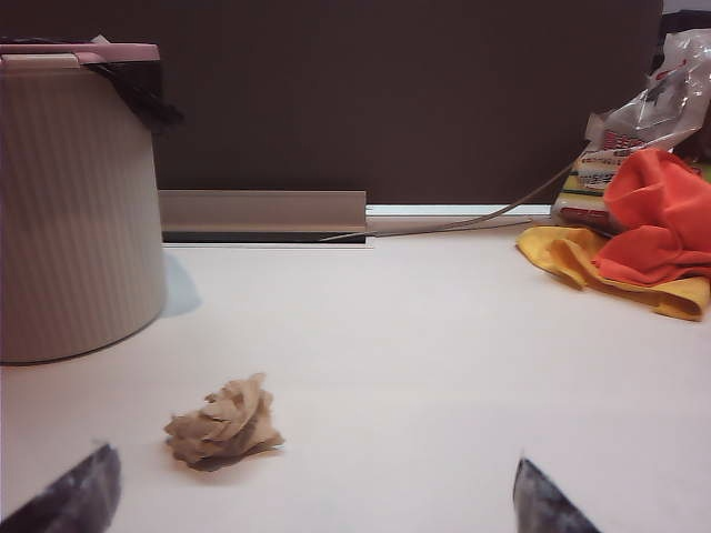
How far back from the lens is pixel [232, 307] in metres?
Along the camera's viewing axis, pixel [232, 307] is 0.551 metres out.

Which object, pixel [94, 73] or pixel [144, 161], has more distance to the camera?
Between pixel [144, 161] and pixel [94, 73], the one that lies farther from the camera is pixel [144, 161].

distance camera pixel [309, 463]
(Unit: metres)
The camera depth at pixel [309, 463] is 0.339 metres.

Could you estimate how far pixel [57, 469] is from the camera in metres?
In camera coordinates, pixel [57, 469] has a depth of 0.336 metres.

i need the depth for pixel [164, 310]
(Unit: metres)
In camera coordinates, pixel [164, 310] has a depth of 0.543 metres.

